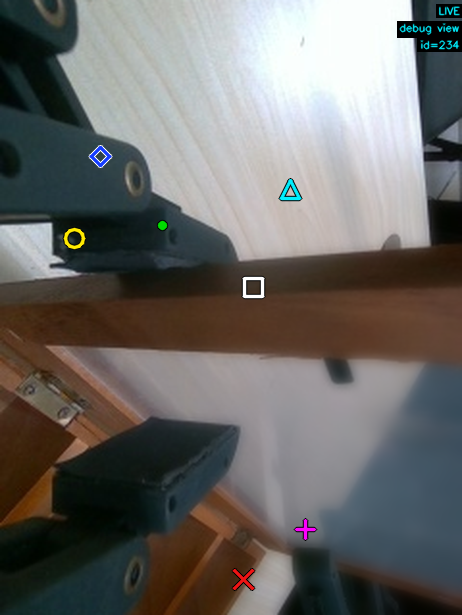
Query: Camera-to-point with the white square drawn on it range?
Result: Looks like 64 millimeters.
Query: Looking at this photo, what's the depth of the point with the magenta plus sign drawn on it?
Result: Its depth is about 210 millimeters.
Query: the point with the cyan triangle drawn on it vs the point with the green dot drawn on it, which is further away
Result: I'd go with the point with the cyan triangle drawn on it.
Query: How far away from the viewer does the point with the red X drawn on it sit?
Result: It's roughly 272 millimeters from the lens.
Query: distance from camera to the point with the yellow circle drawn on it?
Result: It's about 77 millimeters away.
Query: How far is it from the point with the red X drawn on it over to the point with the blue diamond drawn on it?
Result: Close to 293 millimeters.
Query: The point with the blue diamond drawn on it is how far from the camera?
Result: Looks like 62 millimeters.
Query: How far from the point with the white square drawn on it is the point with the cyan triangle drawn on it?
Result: Looks like 227 millimeters.
